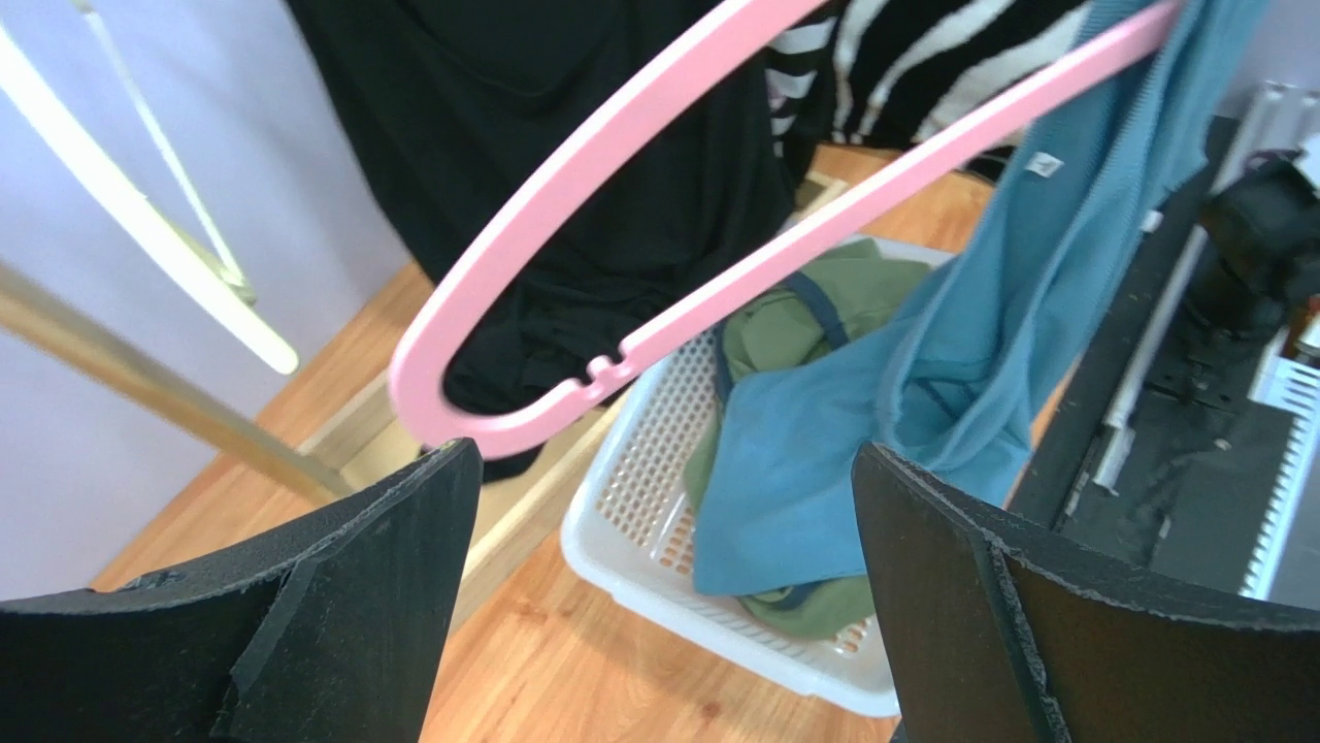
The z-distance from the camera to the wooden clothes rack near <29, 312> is 33 cm.
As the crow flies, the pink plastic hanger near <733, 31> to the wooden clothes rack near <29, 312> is 37 cm.
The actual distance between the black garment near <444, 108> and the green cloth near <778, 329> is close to 31 cm.
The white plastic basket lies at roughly 54 cm from the camera.
